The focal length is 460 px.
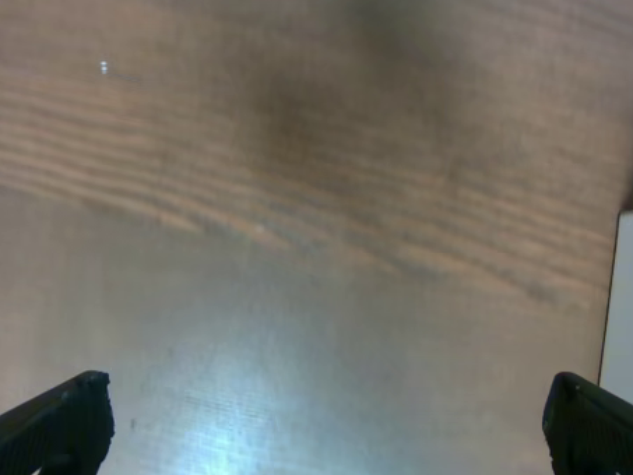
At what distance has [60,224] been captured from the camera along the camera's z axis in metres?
0.292

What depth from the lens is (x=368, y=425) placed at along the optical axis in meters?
0.293

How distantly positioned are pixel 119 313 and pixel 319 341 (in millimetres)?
129

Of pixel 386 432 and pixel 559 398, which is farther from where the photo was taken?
pixel 386 432

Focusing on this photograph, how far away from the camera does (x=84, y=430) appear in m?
0.087

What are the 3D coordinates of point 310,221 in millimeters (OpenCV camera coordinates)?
(-4, -11, 299)

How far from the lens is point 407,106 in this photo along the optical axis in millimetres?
307

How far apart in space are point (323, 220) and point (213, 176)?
7.8 centimetres

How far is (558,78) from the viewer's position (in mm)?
312

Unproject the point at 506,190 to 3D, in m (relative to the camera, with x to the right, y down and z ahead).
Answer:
(0.129, -0.032, 0.306)

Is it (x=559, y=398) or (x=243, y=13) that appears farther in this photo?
(x=243, y=13)

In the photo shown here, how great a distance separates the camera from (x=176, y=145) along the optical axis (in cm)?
29.8

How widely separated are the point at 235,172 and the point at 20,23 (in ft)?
0.568

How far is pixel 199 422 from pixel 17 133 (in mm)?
220

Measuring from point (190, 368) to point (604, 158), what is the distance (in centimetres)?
31.3

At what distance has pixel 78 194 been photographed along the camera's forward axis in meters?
0.293

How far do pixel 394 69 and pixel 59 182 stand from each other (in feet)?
0.766

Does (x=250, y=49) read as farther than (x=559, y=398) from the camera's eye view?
Yes

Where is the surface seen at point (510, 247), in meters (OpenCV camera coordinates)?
(0.131, 0.007, 0.304)

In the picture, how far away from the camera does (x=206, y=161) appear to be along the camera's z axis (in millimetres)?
298

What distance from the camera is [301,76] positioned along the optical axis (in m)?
0.305
